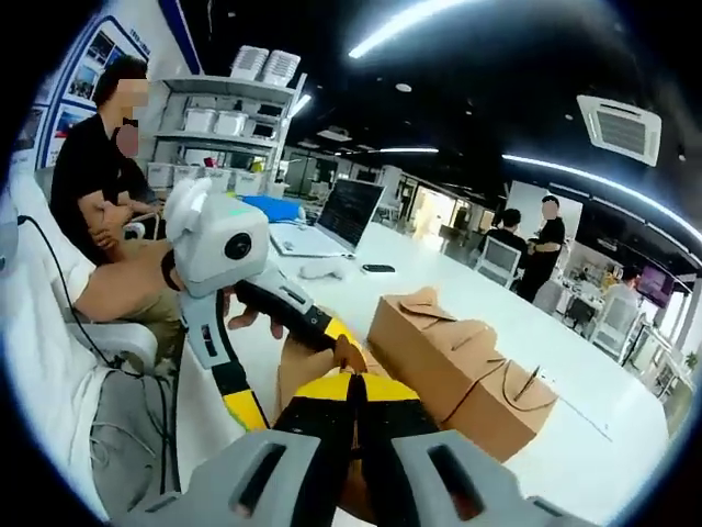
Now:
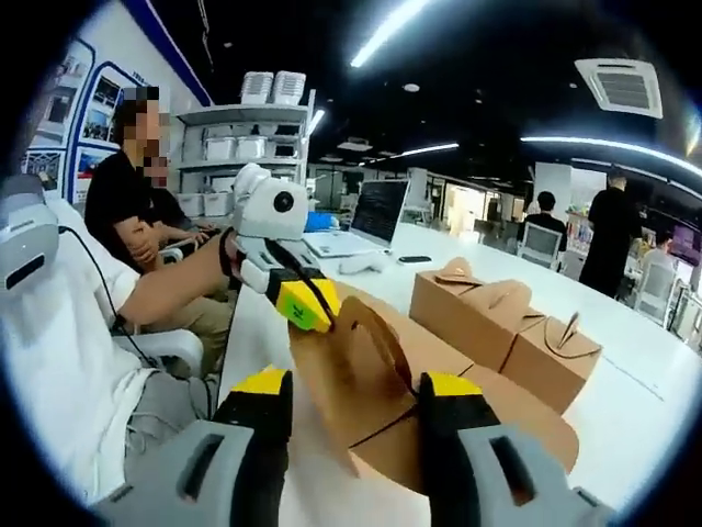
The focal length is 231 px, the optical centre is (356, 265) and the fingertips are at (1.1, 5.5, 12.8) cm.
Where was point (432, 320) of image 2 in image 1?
[391, 348]
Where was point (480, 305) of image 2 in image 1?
[443, 345]
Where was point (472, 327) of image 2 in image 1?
[431, 366]
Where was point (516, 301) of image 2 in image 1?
[480, 345]
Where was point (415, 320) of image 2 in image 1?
[373, 346]
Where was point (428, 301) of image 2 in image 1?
[389, 329]
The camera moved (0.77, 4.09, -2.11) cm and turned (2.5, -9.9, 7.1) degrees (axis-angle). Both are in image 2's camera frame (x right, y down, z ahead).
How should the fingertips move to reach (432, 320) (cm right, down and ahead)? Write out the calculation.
Match in image 1: (391, 348)
Lens distortion: small
With the camera's turn undone = (391, 348) rotated by (-2.5, 9.9, -7.1) degrees = (446, 356)
Parallax in y = 356 − 320 = 36 px
Pixels from centre = 356 − 265 = 91 px
Depth = (focal length × move down − pixels from centre × move ahead) ÷ parallax = (231 × 4.09 − 91 × (-2.11)) ÷ 36 = (944.79 − (-192.01)) ÷ 36 = 1136.8 ÷ 36 = 31.6 cm
Right of the camera ≈ 11.1 cm
Down from the camera ≈ 8.0 cm
Offset = (right, down, depth) − fingertips = (11.1, 8.0, 31.6) − (1.1, 5.5, 12.8) = (10.0, 2.5, 18.8) cm
If I closed now, would that point be between the fingertips? no
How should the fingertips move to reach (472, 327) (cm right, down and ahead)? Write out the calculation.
Match in image 1: (431, 366)
Lens distortion: too large to triangulate
Depth by eye ≈ 24.1 cm
Right of the camera ≈ 13.6 cm
Down from the camera ≈ 7.4 cm
Offset = (right, down, depth) − fingertips = (13.6, 7.4, 24.1) − (1.1, 5.5, 12.8) = (12.5, 1.9, 11.3) cm
If I closed now, would that point be between the fingertips? no
